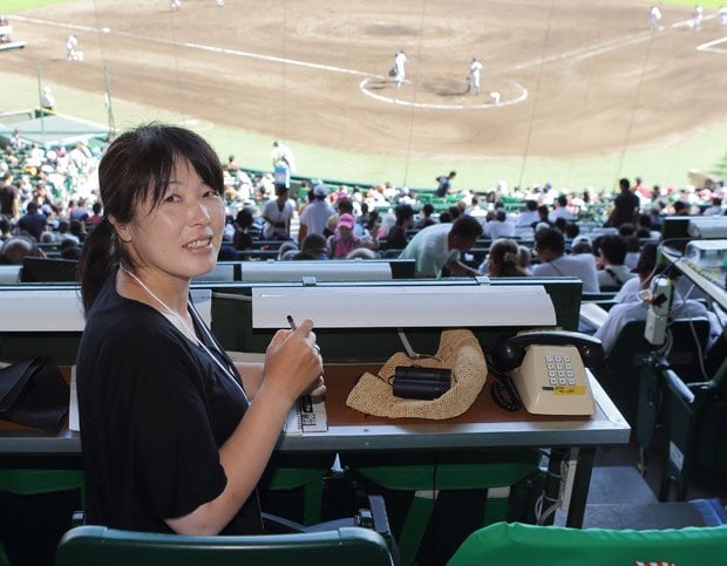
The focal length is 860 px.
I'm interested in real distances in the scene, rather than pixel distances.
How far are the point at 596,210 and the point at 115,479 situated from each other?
601 inches

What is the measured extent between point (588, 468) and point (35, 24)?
87.7ft

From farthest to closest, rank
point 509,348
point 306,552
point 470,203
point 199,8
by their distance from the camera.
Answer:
point 199,8, point 470,203, point 509,348, point 306,552

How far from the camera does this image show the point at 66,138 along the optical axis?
20.7 meters

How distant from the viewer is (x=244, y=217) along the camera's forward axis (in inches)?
342

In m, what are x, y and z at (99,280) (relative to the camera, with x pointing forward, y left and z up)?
(1.72, 0.53, 0.00)

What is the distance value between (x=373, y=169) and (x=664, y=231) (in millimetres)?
17152

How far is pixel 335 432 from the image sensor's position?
228 cm

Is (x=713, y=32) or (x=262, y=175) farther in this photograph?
(x=713, y=32)

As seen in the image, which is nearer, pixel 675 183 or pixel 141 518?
pixel 141 518

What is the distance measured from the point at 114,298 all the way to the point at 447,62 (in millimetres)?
24665

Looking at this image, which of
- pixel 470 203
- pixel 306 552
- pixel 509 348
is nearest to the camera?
pixel 306 552

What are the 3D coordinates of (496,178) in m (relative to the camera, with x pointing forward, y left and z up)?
(20.69, -3.18, 2.50)

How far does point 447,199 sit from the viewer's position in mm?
16859

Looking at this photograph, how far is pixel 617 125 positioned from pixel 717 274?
21.2 meters

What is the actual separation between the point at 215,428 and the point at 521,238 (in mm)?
8651

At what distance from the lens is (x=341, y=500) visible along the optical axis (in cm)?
284

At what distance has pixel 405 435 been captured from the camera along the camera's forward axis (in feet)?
7.43

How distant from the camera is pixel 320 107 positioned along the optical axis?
23.5m

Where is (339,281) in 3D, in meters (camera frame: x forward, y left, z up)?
(2.67, 0.07, 0.00)

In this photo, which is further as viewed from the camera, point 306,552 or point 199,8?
point 199,8

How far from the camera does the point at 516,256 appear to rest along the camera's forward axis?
498cm

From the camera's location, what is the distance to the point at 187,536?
1.34 meters
